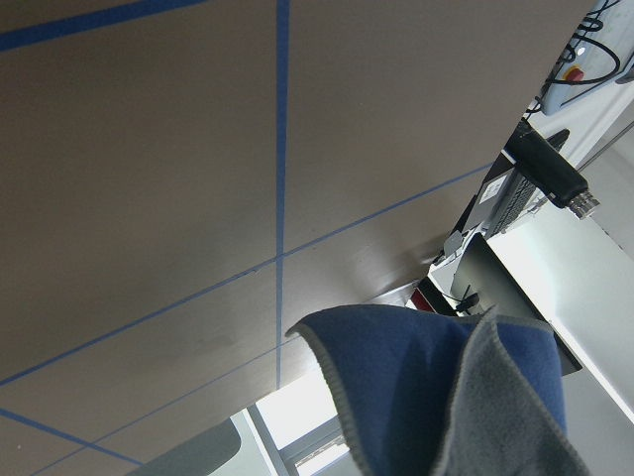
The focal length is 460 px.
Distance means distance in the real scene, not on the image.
pixel (41,191) / pixel (360,144) distance:
12.4 in
pixel (469,272)-pixel (41,191) closer to camera:
pixel (41,191)
pixel (448,151) minus pixel (418,24) depth:
9.3 in
pixel (146,352) camera range:
26.1 in
camera range to pixel (360,144):
20.3 in
depth to pixel (257,129):
16.1 in
